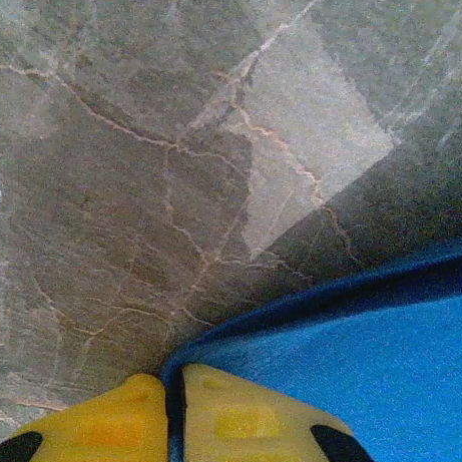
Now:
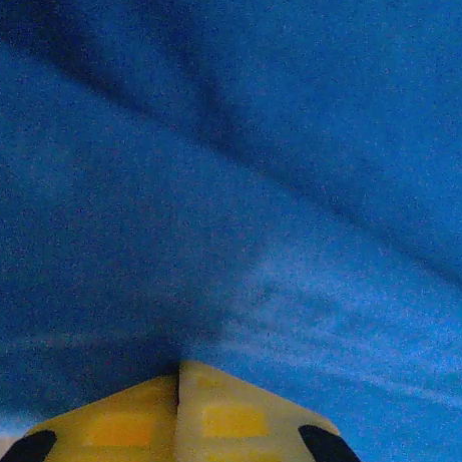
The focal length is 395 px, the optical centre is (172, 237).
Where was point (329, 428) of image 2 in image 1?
on the gripper
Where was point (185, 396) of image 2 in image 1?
on the gripper
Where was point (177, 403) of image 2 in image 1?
on the gripper
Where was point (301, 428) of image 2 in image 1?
on the gripper
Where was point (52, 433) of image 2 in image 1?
on the gripper
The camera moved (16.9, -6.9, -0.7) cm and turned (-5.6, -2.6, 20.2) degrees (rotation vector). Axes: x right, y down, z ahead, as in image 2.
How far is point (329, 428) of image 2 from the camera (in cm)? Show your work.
In image 1: it moves with the camera, so can't triangulate
Depth by eye ≈ 6.2 cm
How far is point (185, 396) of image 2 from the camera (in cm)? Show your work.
In image 1: it moves with the camera, so can't triangulate
Depth by eye ≈ 7.4 cm
